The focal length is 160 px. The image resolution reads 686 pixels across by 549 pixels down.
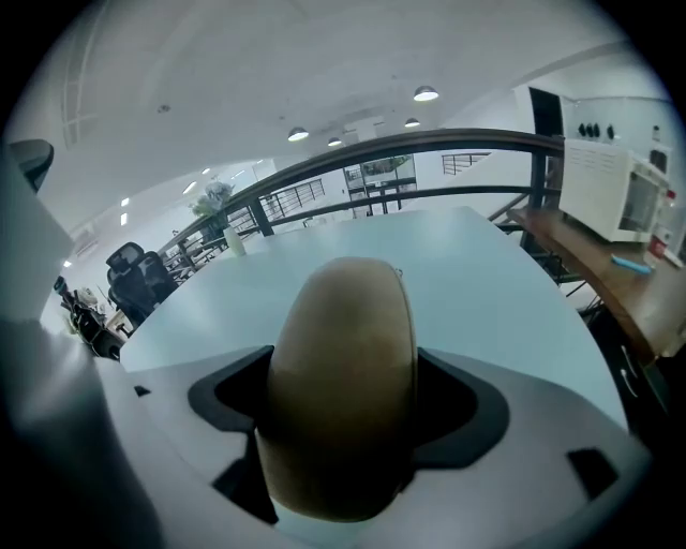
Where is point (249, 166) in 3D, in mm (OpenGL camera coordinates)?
(-3421, 3754, -4724)

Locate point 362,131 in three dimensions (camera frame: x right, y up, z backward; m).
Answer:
(0.586, 4.531, -4.266)

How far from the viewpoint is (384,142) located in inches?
19.55

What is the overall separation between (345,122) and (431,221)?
6014 mm

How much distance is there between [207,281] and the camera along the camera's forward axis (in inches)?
20.51

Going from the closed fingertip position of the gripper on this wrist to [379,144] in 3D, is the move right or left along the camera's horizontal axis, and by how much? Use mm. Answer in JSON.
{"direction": "right", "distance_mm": 138}

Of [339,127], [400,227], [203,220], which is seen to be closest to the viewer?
[400,227]

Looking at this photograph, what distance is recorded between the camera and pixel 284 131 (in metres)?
3.713

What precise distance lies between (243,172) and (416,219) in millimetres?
6823

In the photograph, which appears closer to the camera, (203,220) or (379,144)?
(379,144)

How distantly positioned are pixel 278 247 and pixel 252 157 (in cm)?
461.9

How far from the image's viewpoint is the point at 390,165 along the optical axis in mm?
5634

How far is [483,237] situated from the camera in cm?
30.2

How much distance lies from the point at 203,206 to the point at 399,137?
0.741 m

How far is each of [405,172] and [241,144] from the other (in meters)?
5.656

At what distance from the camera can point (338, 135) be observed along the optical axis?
4710mm

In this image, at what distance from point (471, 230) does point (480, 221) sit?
0.077 metres

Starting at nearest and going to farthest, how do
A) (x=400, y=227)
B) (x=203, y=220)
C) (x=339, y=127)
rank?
(x=400, y=227)
(x=203, y=220)
(x=339, y=127)

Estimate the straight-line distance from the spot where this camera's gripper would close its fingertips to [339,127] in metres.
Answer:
6.457

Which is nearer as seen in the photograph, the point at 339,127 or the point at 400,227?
the point at 400,227

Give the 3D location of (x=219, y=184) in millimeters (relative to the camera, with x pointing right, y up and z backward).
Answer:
(-431, 297, -436)

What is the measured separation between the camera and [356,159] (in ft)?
1.840

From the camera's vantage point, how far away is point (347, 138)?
4.766 m

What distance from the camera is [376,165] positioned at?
5.756 m

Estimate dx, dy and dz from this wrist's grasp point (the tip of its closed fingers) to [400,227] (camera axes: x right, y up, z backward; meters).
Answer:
(0.168, 0.179, -0.342)
